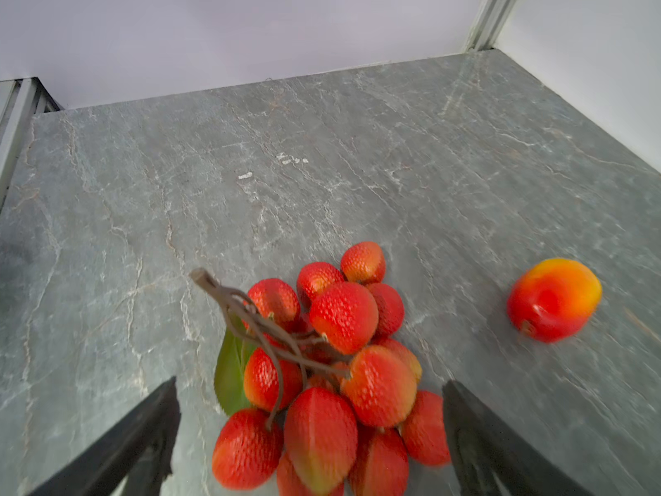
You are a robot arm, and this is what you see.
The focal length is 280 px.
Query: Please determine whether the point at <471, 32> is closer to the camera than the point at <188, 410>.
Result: no
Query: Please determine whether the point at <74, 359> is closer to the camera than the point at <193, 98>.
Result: yes
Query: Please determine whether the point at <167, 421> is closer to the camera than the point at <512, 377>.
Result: yes
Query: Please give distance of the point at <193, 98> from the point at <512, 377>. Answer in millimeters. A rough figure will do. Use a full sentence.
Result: The direct distance between the point at <193, 98> and the point at <512, 377> works out to 440mm.
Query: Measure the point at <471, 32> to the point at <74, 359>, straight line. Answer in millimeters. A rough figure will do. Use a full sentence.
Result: Taking depth into account, the point at <471, 32> and the point at <74, 359> are 716mm apart.
